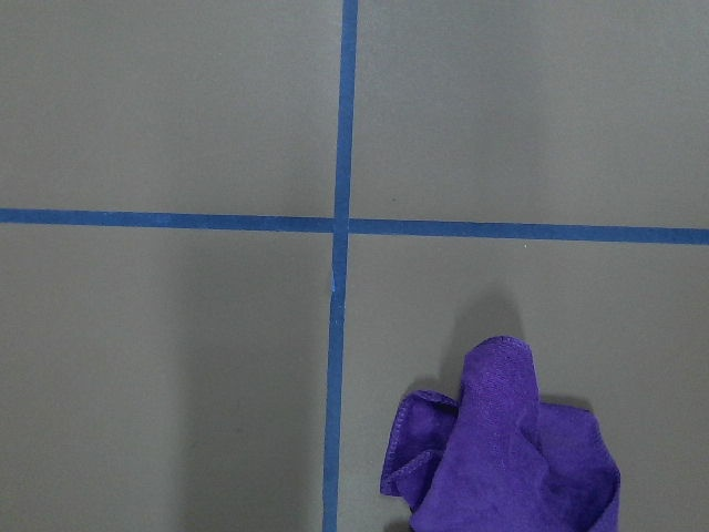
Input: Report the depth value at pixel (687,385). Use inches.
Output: Estimated at 13.0 inches.
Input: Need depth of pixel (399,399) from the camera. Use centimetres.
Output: Approximately 33.8 centimetres.
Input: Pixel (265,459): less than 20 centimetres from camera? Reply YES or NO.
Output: NO
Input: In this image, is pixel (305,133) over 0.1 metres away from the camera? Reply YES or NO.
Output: YES
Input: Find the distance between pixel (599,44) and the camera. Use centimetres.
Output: Somewhere near 33.7 centimetres.
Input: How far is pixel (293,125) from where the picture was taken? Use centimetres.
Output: That's 34.5 centimetres.
